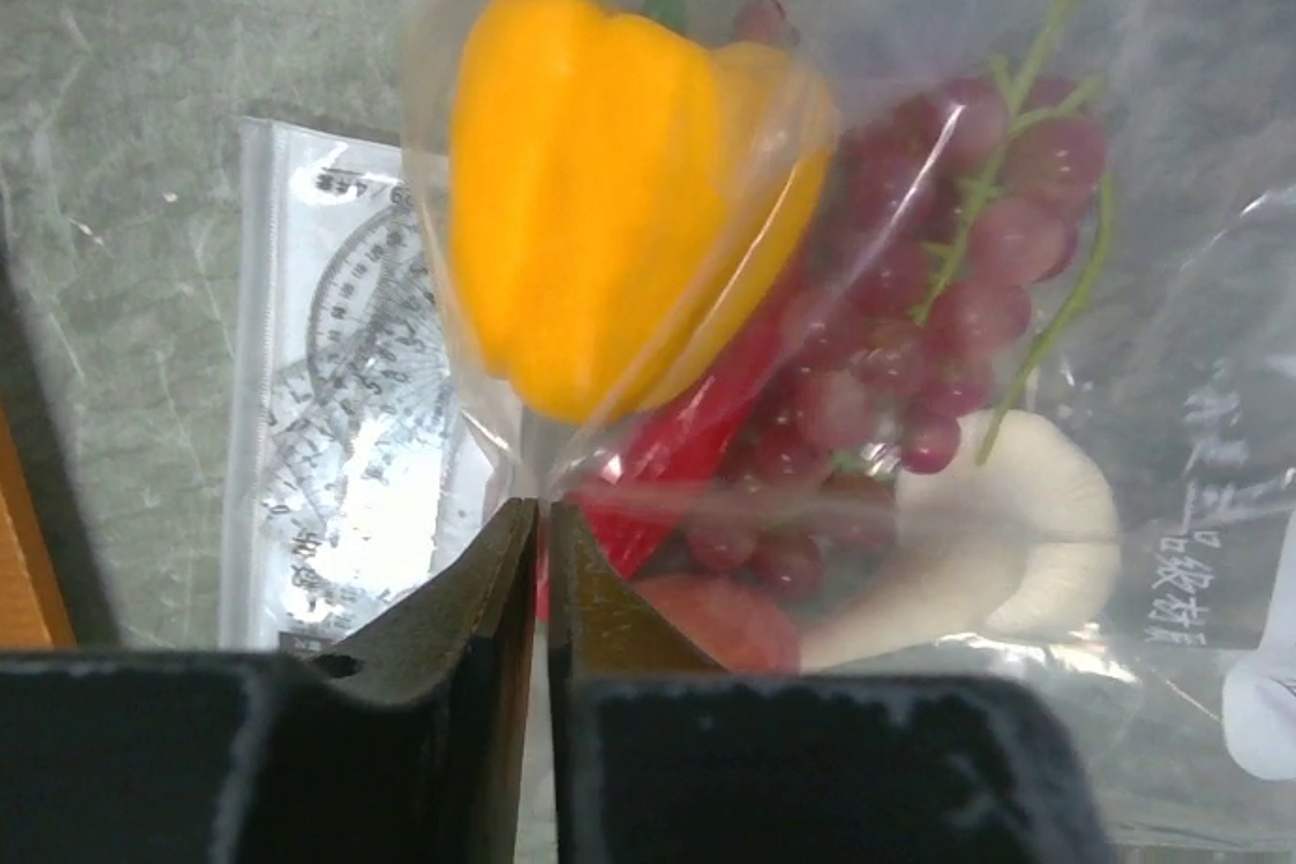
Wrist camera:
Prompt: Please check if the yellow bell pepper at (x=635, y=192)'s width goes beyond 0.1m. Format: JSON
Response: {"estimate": false}

